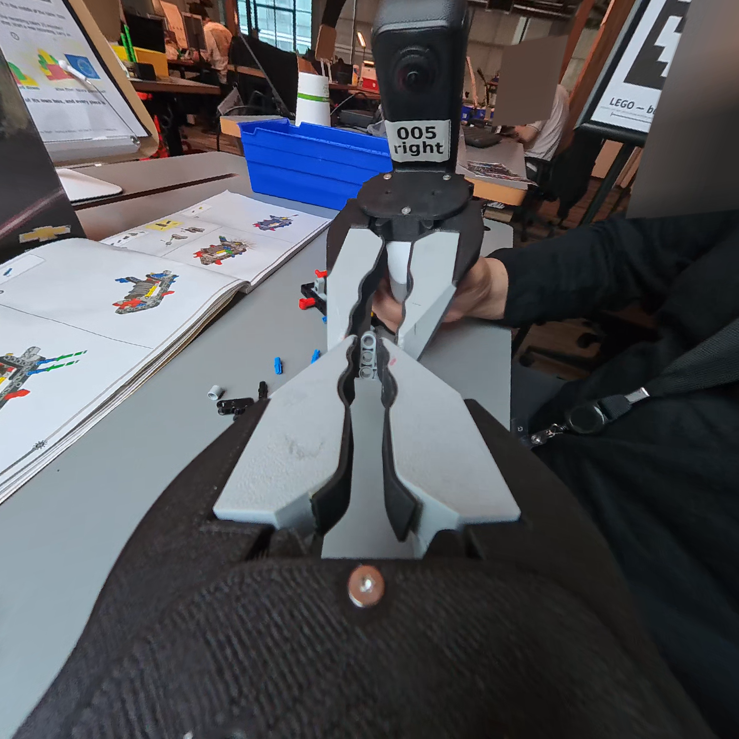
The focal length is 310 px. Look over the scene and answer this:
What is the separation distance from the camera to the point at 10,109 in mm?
261

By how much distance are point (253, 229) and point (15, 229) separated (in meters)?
0.237

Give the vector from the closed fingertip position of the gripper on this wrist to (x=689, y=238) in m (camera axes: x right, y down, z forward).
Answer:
(0.314, -0.114, 0.152)

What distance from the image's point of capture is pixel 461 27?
13.5cm

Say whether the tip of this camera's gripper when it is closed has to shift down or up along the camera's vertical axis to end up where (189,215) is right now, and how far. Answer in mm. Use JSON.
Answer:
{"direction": "up", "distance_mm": 206}

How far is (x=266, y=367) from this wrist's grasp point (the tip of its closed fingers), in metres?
0.130

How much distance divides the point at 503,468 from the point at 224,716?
64 millimetres

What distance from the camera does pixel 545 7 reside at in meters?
4.732

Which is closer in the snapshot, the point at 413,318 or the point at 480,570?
the point at 480,570

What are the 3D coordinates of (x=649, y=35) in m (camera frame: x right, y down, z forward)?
(0.517, -0.617, 0.573)

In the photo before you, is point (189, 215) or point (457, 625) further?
point (189, 215)

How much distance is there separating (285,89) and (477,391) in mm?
1066

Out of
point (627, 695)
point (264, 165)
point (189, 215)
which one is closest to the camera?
point (627, 695)

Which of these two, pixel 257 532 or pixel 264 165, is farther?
pixel 264 165

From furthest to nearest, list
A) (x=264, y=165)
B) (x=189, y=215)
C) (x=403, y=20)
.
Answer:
(x=264, y=165) > (x=189, y=215) > (x=403, y=20)

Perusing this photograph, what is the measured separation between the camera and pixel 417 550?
16.4cm

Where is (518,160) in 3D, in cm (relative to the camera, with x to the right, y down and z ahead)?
(47.0, -65.9, 97.9)

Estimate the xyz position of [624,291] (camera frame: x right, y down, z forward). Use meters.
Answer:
(0.288, -0.089, 0.351)

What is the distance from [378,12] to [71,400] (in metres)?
0.276

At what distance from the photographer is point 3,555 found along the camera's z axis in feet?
0.458

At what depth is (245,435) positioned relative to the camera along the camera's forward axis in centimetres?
8.3

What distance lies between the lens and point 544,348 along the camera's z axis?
4.700 ft

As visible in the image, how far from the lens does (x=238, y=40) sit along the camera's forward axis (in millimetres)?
3072

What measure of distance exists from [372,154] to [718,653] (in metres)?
0.632

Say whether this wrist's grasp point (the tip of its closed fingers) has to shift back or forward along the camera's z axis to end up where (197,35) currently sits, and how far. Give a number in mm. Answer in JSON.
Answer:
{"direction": "forward", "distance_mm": 3584}

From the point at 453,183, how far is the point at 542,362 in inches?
59.46

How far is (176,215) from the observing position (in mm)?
437
